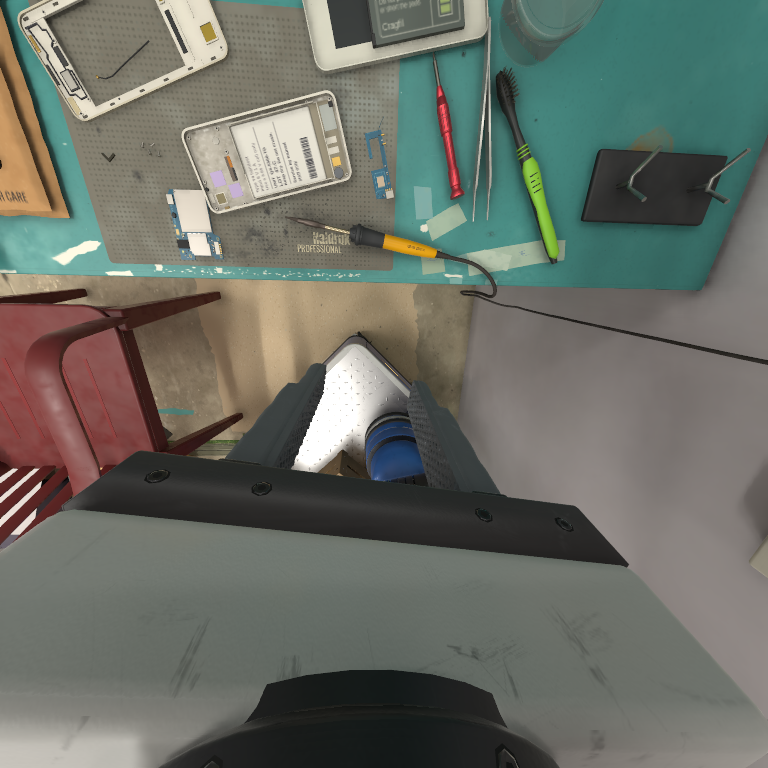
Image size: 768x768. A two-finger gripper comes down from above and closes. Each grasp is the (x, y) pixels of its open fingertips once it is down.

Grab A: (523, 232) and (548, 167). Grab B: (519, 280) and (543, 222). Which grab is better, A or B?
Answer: A

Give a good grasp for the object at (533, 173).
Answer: [[511, 189], [544, 169]]

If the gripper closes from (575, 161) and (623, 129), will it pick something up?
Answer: No

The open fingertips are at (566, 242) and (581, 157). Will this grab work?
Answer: No

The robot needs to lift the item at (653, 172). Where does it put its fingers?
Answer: [[635, 235], [665, 138]]

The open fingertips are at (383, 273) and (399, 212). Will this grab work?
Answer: Yes

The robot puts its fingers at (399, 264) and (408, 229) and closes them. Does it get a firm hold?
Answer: Yes

